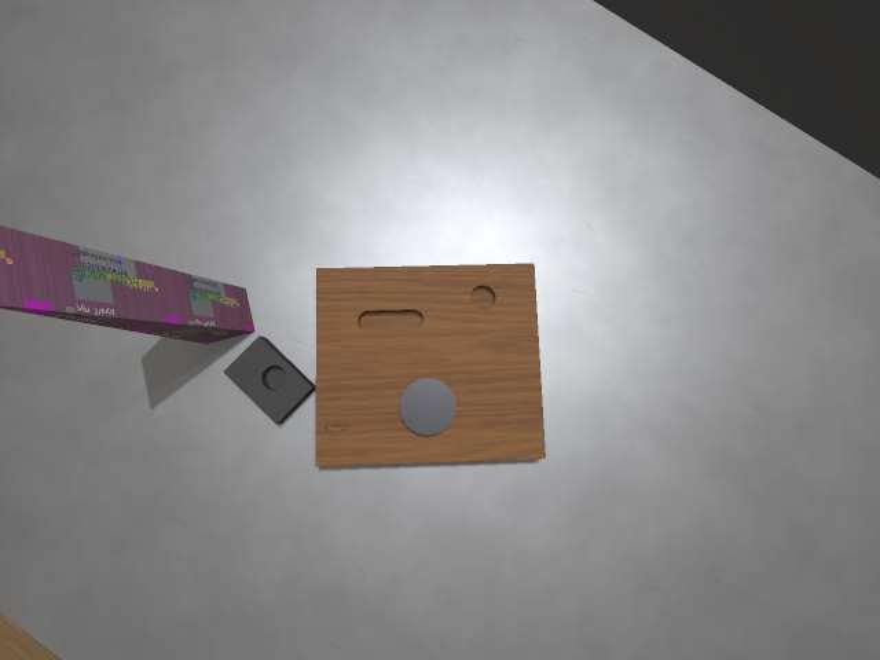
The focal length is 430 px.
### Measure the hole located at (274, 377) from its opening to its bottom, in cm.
1

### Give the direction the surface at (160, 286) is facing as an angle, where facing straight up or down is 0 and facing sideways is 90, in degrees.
78

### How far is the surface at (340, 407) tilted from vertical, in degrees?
90

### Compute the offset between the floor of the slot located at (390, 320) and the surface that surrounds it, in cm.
1

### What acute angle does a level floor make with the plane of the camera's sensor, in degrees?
7

